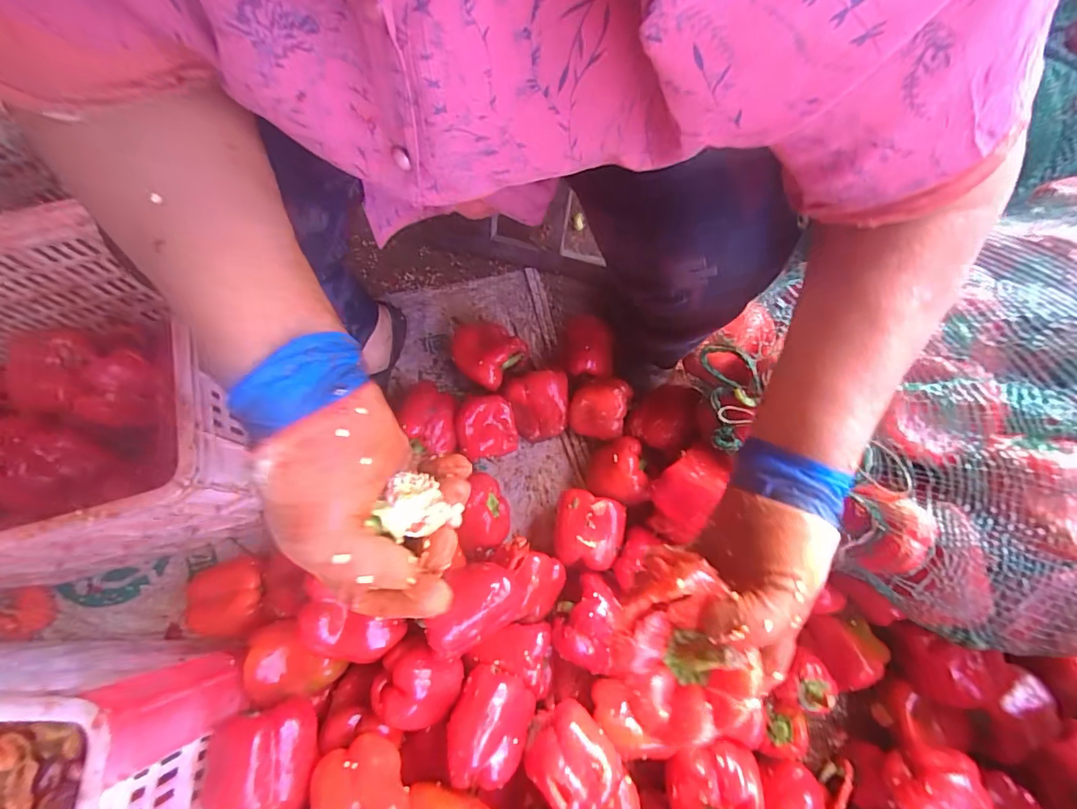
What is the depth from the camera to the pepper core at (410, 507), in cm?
27.1
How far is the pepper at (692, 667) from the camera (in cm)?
32.1
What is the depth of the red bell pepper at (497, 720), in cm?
53.4
